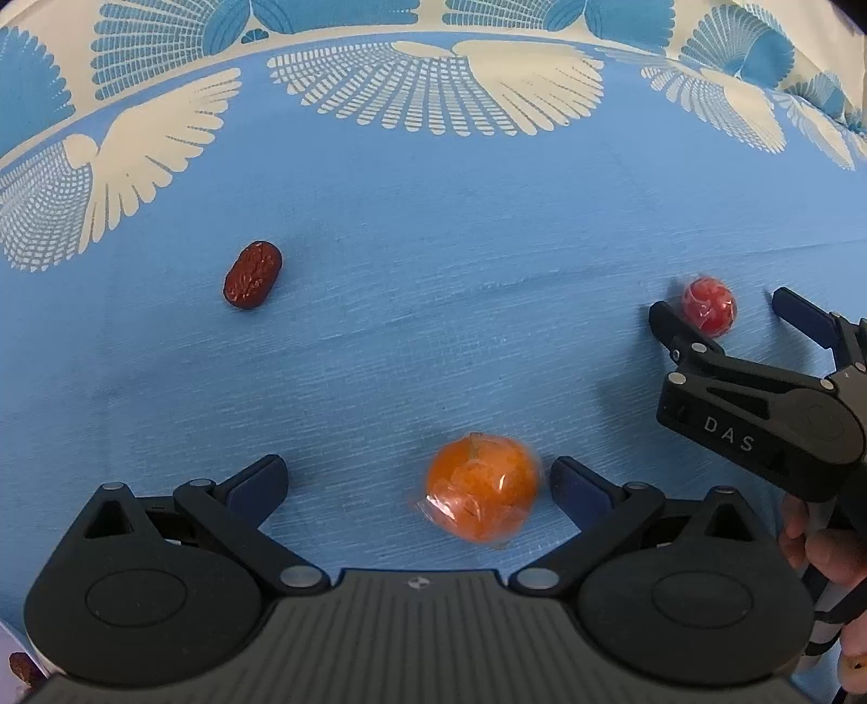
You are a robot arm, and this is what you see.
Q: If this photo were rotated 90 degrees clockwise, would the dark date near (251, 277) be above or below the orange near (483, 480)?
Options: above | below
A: above
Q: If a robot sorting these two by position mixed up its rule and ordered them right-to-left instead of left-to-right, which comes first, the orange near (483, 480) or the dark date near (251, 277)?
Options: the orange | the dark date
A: the orange
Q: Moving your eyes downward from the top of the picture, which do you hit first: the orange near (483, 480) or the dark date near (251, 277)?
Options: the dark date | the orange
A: the dark date
